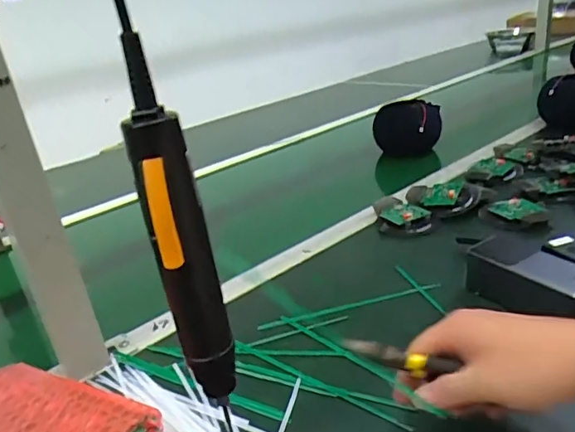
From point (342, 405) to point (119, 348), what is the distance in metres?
0.255

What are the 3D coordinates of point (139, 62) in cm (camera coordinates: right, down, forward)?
(-7.5, -7.8, 25.9)

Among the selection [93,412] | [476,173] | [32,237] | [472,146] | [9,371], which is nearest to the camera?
[93,412]

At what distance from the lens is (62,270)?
47.1 cm

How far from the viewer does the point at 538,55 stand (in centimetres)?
185.5

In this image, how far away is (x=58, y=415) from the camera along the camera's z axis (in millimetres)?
413

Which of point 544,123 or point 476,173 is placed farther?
point 544,123

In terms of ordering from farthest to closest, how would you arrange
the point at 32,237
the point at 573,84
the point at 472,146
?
the point at 472,146, the point at 573,84, the point at 32,237

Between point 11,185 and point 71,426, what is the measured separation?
205 mm

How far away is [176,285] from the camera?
0.972 feet

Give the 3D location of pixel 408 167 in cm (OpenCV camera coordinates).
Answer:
(25.2, -10.0, 104.9)

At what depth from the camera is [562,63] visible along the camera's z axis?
2191 mm

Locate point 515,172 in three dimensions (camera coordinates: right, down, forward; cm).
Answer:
(37.4, -7.1, 81.9)

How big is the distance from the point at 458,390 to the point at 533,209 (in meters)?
0.428

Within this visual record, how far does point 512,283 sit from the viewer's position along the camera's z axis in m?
0.504

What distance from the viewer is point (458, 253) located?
61.9 centimetres

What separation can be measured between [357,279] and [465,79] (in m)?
1.215

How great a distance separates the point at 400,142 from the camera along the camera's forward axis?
98.8cm

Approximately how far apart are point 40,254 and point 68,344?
4.06 inches

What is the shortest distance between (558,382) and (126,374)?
380 millimetres

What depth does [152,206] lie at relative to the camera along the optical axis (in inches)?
10.41

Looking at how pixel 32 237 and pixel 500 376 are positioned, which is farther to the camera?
pixel 32 237

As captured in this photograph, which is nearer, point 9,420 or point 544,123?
point 9,420
